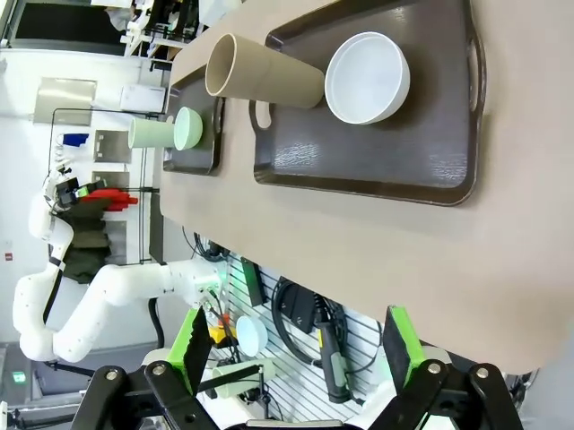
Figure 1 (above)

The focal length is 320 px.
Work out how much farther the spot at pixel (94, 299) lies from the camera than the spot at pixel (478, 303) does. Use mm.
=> 523 mm
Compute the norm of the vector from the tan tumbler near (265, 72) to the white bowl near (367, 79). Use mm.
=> 132 mm
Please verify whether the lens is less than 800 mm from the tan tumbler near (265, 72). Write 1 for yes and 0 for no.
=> 1
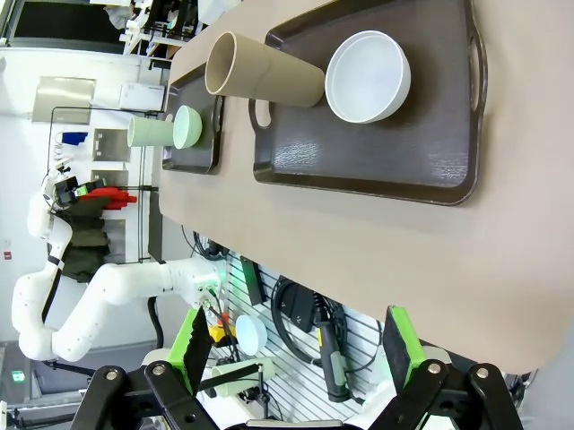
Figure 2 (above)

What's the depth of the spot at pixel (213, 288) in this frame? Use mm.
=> 1030 mm
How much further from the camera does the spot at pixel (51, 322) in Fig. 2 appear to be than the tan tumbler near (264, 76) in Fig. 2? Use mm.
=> 3162 mm
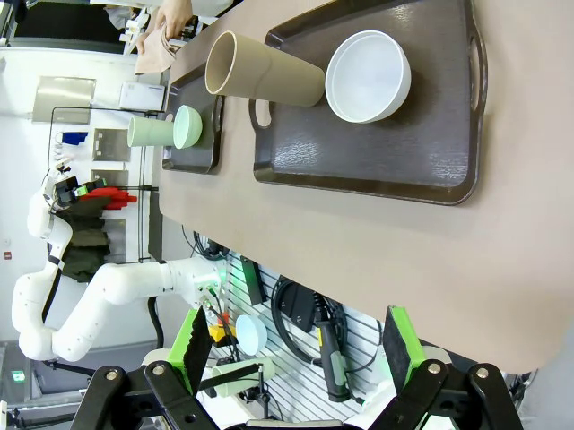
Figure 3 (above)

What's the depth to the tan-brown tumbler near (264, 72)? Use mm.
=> 381 mm
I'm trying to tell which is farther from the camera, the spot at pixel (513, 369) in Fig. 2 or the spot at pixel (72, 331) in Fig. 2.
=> the spot at pixel (72, 331) in Fig. 2
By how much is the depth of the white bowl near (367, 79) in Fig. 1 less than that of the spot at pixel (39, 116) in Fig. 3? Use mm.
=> 2747 mm
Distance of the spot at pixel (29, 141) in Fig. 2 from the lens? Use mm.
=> 3117 mm
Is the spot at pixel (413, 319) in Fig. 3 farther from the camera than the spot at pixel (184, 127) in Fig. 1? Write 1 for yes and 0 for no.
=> 0
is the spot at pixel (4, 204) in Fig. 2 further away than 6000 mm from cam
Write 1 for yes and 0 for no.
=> 0
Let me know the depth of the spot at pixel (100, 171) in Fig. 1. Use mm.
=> 3775 mm
